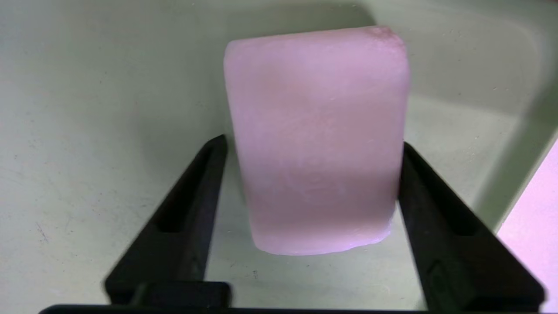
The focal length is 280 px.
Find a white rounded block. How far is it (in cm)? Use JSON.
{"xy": [318, 139], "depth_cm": 9.4}
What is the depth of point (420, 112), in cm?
12.1
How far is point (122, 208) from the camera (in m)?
0.138
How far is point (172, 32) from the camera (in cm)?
10.5
